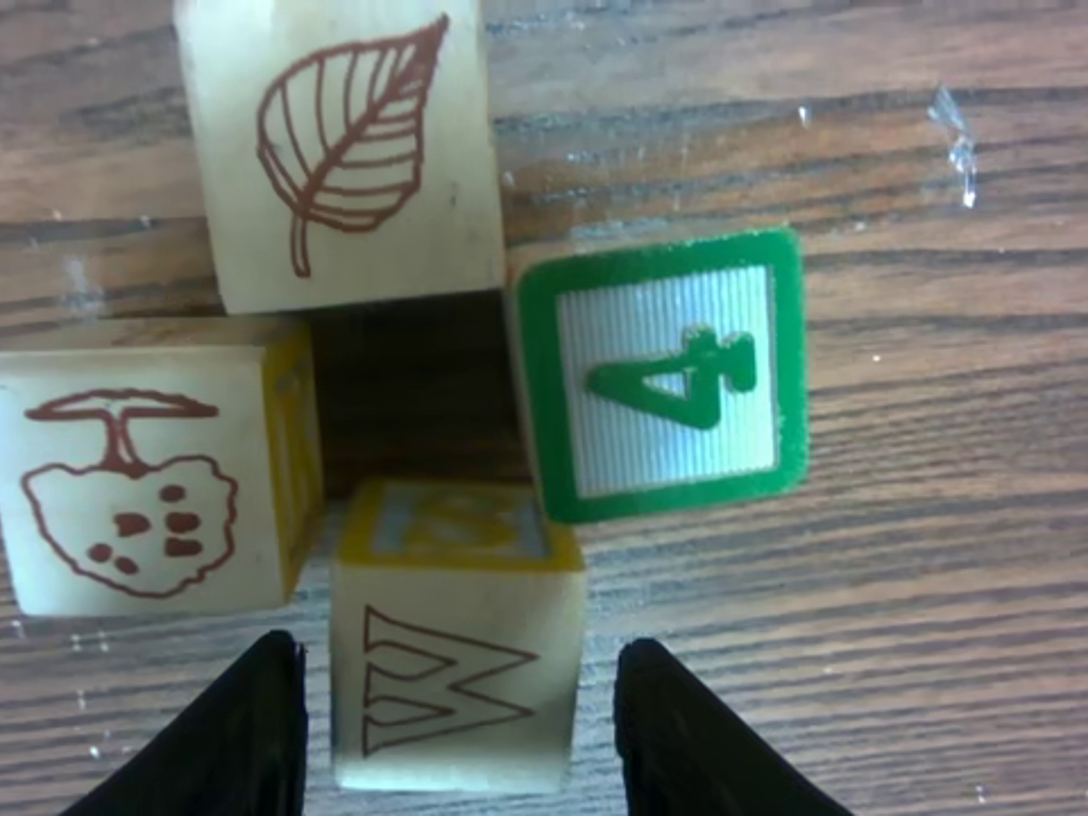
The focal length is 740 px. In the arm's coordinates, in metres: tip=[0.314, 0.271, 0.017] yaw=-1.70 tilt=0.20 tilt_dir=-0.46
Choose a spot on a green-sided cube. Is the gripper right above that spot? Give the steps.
Green-sided cube: at (660, 327)
Where the gripper would land: (478, 675)
Gap right in the picture ≈ 0.018 m
Gap up in the picture ≈ 0.047 m
Picture right, in the arm's axes = (cos(yaw), sin(yaw)) = (cos(-1.70), sin(-1.70)) = (-0.129, -0.992)
Picture up, in the arm's axes = (-sin(yaw), cos(yaw)) = (0.992, -0.129)
Move = gap right × picture right + gap up × picture up = 0.018 × (-0.129, -0.992) + 0.047 × (0.992, -0.129) = (0.044, -0.024) m
Goal = tip + move = (0.314, 0.271) + (0.044, -0.024) = (0.358, 0.247) m
Distance to move = √(0.044² + (-0.024)²) = 0.050 m
Lined up (within 0.02 m)? 0.050 ≥ 0.02, so no
